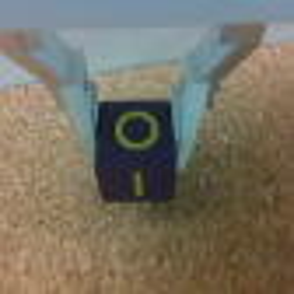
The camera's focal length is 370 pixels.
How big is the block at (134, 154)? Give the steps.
Actual size ≈ 5.2 cm
Opposite edges: (134, 103), (134, 201)
Size in the image = 201 - 103 = 98 px
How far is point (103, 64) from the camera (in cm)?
27.9
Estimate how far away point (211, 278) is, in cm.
18.4
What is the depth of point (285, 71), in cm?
24.9
